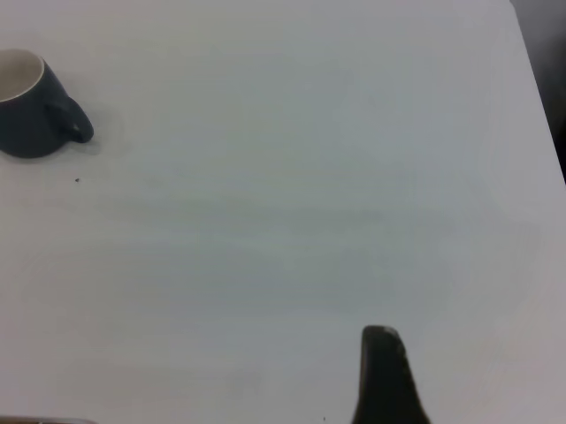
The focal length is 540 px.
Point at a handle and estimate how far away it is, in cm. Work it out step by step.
Position in the image: (72, 123)
Edges: (56, 100), (85, 141)
Apparent size = sqrt((85 - 56)^2 + (141 - 100)^2) = 50 px
Real size ≈ 5.4 cm
Depth = focal length * real size / apparent size = 540 * 5.4 / 50 = 58.3 cm
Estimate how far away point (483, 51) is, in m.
0.666
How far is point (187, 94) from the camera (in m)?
0.637
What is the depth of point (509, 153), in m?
0.583
